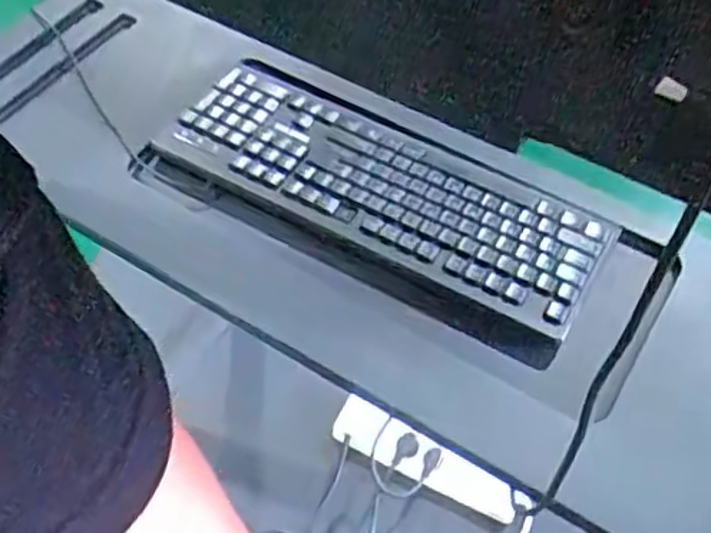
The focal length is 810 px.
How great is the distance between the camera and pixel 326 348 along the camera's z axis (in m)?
0.674

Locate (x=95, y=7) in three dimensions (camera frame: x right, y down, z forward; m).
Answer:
(-0.296, -0.294, 0.927)

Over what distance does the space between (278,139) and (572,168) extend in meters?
0.275

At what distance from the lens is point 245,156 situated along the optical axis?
2.492ft

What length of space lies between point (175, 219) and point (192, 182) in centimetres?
3.8

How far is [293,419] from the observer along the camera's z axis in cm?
112.7

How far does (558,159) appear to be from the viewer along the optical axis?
0.739 metres

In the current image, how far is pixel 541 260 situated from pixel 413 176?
0.452 ft

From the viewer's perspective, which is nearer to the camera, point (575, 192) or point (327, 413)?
point (575, 192)

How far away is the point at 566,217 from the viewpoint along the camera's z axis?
0.705m

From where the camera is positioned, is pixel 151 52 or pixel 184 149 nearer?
pixel 184 149

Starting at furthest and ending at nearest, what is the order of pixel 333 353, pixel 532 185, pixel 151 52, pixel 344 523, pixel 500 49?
1. pixel 344 523
2. pixel 151 52
3. pixel 532 185
4. pixel 333 353
5. pixel 500 49

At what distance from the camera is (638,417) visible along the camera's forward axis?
735mm

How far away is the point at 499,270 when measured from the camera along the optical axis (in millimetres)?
684

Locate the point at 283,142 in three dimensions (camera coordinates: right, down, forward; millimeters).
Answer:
(-68, -117, 769)

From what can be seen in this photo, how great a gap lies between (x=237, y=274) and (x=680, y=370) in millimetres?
403

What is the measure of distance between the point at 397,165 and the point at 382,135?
0.132 ft

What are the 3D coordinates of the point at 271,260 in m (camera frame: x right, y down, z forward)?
(-0.075, -0.006, 0.726)

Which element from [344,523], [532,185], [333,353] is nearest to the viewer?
[333,353]

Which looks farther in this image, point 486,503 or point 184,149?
point 486,503

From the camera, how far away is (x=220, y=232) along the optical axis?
74.7cm

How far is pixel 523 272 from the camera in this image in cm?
67.7

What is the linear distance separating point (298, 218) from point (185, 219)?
110mm
